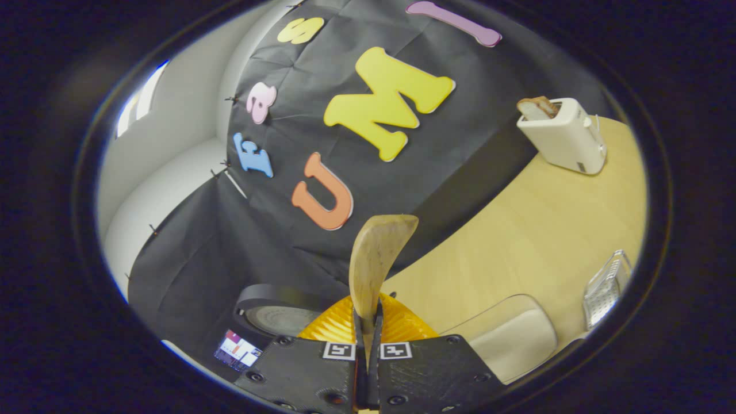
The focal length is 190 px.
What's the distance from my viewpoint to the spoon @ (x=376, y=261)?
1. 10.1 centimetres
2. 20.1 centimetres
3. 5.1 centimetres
1
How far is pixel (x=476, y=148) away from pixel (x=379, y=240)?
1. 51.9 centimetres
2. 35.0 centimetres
1
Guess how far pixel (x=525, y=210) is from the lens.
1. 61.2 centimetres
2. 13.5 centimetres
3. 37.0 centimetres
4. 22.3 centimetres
3
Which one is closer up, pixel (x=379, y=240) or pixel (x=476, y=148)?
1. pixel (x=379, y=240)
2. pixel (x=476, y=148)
1
